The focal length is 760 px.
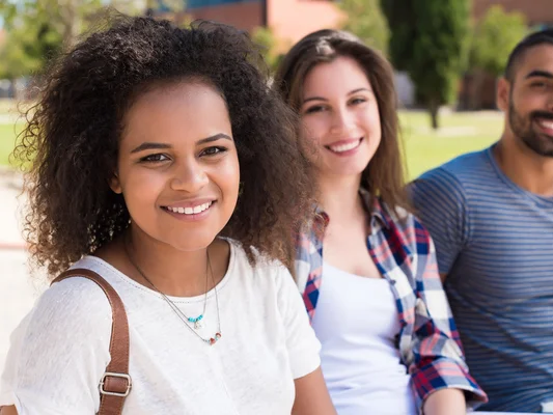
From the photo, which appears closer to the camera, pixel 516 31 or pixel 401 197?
pixel 401 197

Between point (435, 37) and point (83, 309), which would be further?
point (435, 37)

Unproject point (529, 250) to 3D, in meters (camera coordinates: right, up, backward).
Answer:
(0.94, -0.16, -2.84)

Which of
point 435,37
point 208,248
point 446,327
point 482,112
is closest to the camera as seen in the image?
point 208,248

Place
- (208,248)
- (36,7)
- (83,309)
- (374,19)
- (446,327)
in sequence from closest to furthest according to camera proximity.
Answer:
(83,309), (208,248), (446,327), (36,7), (374,19)

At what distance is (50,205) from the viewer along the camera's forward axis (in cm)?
197

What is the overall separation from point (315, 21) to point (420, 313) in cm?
4417

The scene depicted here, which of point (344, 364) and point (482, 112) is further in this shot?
point (482, 112)

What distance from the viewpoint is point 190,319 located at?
74.6 inches

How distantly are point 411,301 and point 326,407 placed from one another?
58 centimetres

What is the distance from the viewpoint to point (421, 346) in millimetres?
2536

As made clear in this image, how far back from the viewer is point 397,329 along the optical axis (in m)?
2.54

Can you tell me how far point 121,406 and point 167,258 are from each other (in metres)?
0.41

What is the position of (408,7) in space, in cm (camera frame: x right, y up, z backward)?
(463, 701, -2677)

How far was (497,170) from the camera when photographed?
298cm

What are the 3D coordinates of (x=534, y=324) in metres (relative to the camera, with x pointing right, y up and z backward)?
(0.95, -0.43, -2.80)

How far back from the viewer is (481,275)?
2.84 meters

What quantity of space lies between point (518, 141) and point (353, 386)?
4.16 ft

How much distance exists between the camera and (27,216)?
2.10 m

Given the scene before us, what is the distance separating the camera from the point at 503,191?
9.58 ft

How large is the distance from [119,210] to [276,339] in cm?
55

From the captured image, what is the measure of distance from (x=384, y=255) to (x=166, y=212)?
39.8 inches

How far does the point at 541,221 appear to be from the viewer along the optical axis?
288cm
